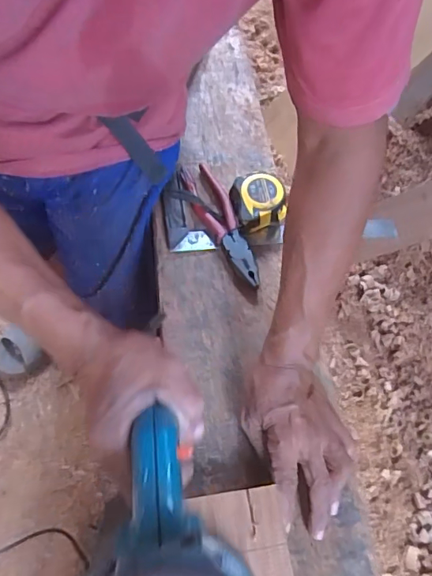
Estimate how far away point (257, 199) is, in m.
0.60
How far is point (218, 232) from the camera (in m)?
0.60
